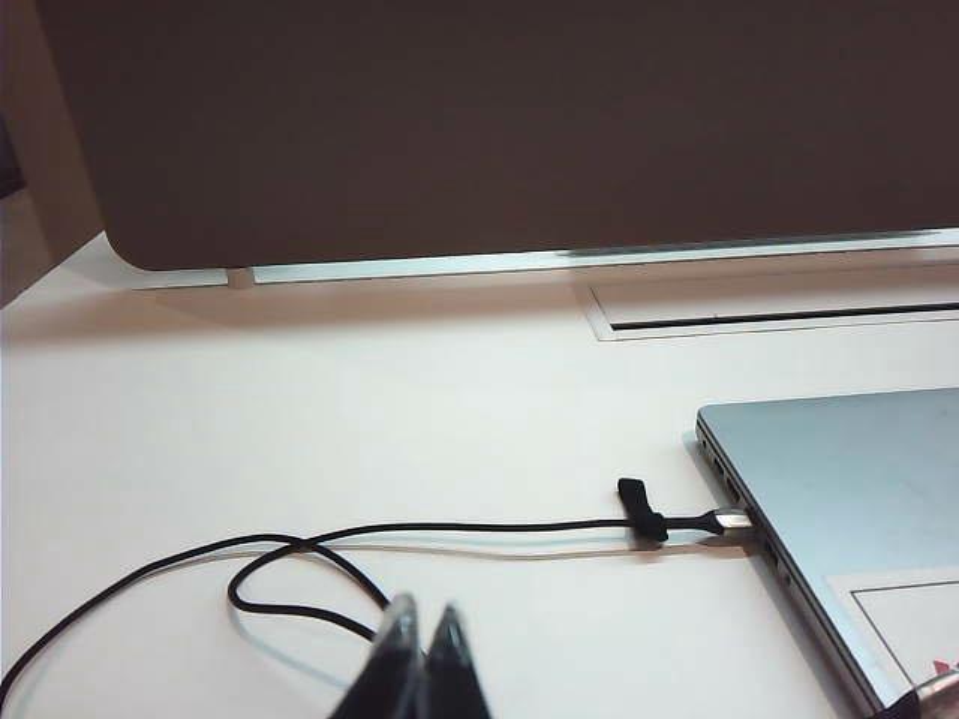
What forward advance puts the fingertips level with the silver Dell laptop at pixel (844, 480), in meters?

0.197 meters from the fingertips.

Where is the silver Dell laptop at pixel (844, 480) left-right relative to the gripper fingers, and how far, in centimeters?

Something like 17.7 centimeters right.

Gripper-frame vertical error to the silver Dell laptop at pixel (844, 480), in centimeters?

Move the gripper 13.0 centimeters down.

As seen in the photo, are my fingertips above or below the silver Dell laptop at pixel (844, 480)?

The fingertips appear below the silver Dell laptop at pixel (844, 480) in the photo.

